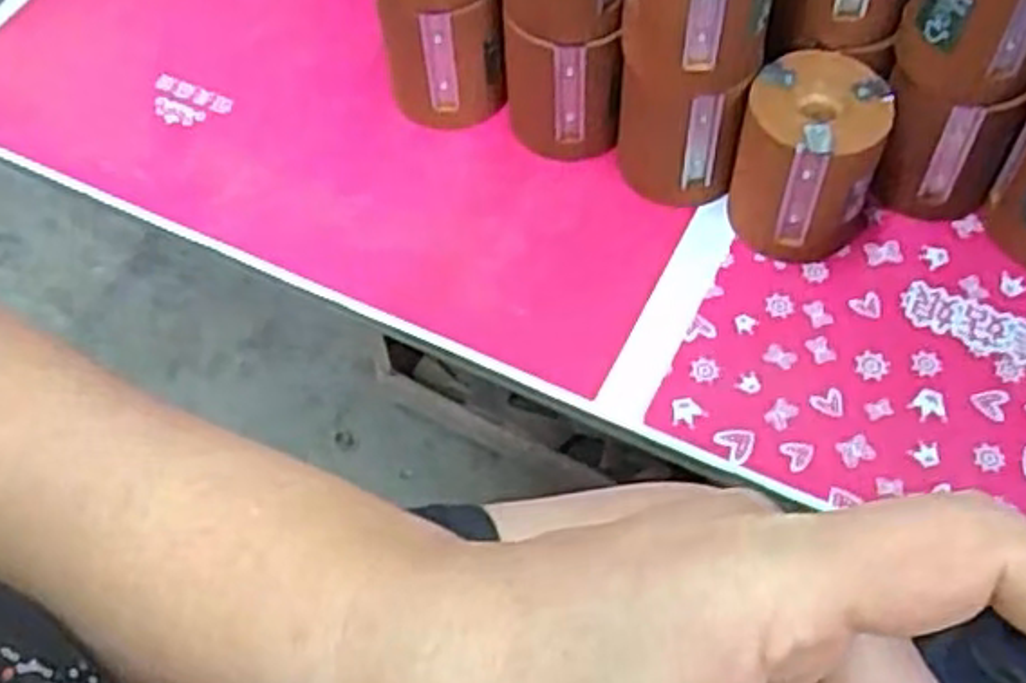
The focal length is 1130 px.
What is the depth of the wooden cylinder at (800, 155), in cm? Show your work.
Opposite edges: (835, 52), (783, 261)
Real span ≈ 12.8 cm
Span in the image = √((835 - 783)² + (261 - 52)²) = 215 px
Depth = focal length × real span / span in the image = 1130 × 12.8 / 215 = 67.3 cm
